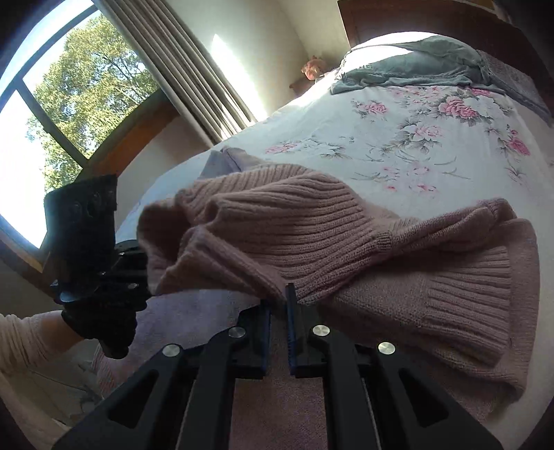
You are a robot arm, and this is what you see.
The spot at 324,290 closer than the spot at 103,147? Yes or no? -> yes
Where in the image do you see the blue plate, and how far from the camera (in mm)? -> blue plate not visible
